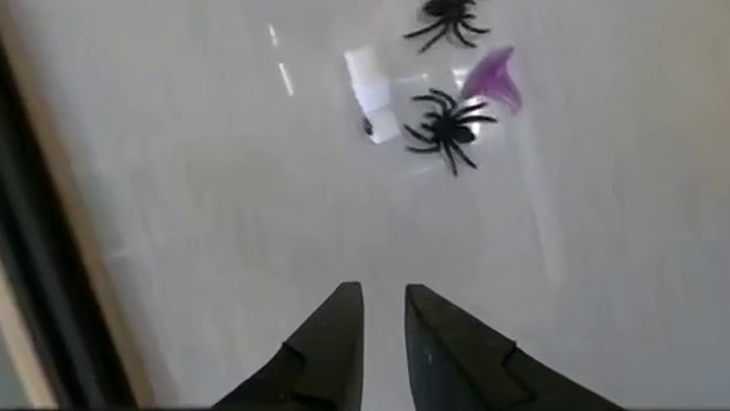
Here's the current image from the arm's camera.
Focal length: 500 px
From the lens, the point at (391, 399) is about 20 centimetres away.
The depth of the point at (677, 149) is 20 centimetres.
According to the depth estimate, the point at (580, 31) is 19 centimetres from the camera.
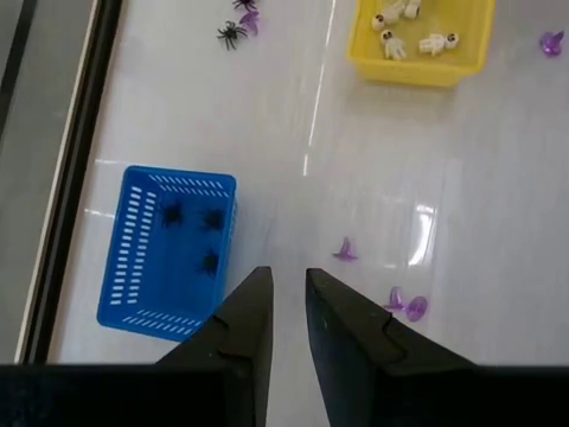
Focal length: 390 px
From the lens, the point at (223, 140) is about 41 centimetres away.
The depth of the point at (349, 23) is 41 centimetres.
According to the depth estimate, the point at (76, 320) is 41 centimetres from the camera.
